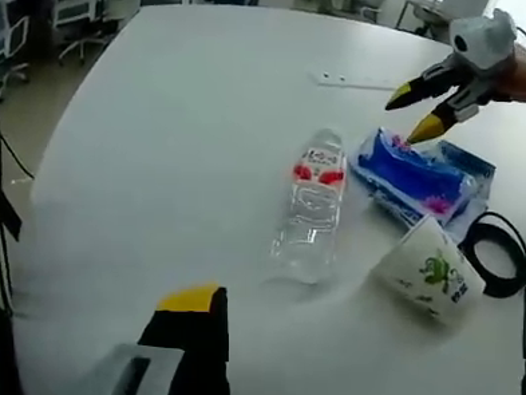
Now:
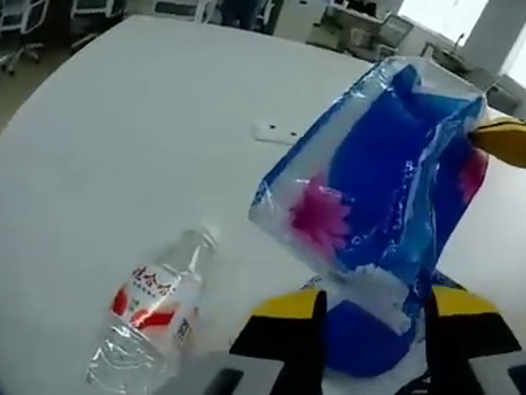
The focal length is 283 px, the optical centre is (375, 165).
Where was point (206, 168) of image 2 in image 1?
[294, 105]
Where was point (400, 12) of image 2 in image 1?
out of view
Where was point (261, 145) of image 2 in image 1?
[323, 89]
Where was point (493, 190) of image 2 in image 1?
[493, 116]
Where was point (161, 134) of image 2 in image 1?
[243, 87]
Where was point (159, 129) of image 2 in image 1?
[239, 83]
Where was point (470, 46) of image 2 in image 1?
[449, 0]
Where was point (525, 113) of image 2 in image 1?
hidden
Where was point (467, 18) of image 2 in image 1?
out of view
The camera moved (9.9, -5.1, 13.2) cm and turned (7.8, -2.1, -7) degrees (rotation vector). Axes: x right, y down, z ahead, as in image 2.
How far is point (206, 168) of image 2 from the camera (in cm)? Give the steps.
Match in image 1: (294, 105)
Lens distortion: too large to triangulate
Depth by eye ≈ 28.8 cm
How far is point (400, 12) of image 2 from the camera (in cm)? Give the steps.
Match in image 1: out of view, so can't triangulate
Depth by eye ≈ 413.2 cm
